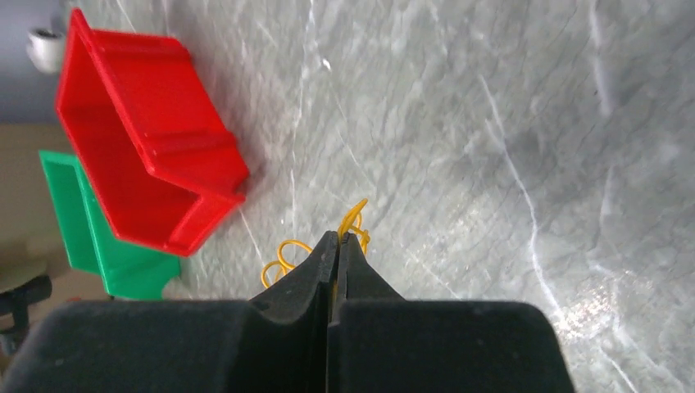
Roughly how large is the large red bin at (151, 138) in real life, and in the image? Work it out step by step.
Physical size ≈ 18.1 cm
Edge pixels: (101, 30), (201, 243)
Size in the image = √((201 - 101)² + (243 - 30)²) = 235 px
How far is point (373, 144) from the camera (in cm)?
22.2
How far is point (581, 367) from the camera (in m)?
0.178
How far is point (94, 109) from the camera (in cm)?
33.8
